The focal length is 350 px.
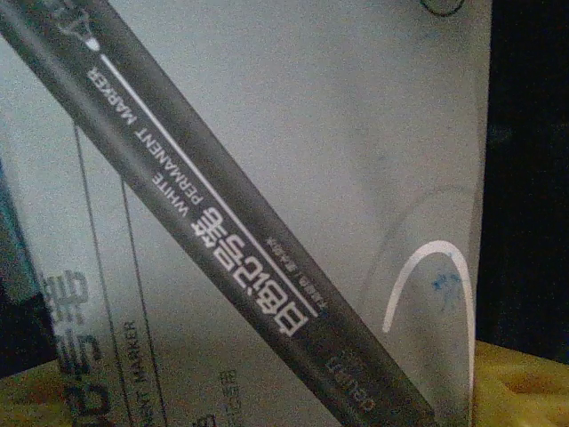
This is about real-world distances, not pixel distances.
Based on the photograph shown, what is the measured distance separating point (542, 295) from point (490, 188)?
1.91 inches

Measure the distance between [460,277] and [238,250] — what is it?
4.1 centimetres

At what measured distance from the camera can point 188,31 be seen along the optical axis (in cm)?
4.9

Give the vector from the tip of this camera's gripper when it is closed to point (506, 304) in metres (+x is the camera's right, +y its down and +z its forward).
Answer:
(0.092, 0.003, 0.053)

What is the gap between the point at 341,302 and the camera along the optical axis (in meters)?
0.057

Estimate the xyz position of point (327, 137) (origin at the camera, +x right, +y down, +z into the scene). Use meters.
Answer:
(0.006, -0.012, 0.055)

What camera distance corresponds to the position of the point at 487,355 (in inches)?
2.88

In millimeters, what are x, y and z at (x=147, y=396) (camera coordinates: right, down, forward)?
(-21, 27, 50)

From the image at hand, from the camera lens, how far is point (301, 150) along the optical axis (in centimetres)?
5.4

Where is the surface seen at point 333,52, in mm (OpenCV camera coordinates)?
(7, -25, 54)

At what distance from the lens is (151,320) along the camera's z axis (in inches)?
1.98

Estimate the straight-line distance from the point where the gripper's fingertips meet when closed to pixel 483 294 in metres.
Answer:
0.103

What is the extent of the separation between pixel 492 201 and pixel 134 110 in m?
0.147

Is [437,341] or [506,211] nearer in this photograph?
[437,341]

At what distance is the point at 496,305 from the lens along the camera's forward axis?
0.486ft

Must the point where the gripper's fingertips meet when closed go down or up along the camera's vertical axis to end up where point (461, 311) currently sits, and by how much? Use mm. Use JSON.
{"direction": "up", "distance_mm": 17}

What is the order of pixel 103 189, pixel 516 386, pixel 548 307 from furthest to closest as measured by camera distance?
pixel 548 307, pixel 516 386, pixel 103 189

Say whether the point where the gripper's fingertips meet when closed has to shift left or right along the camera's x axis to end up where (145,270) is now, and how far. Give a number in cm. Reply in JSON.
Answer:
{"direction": "left", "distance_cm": 2.2}

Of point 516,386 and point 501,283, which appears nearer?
point 516,386

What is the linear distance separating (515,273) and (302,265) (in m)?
0.129

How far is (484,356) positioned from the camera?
2.86 inches

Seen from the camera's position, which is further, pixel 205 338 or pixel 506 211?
pixel 506 211

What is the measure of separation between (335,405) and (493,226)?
0.402 feet

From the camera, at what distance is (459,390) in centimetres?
6.5

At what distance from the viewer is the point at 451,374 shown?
0.209 ft

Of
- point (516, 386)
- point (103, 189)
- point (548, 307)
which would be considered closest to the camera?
point (103, 189)
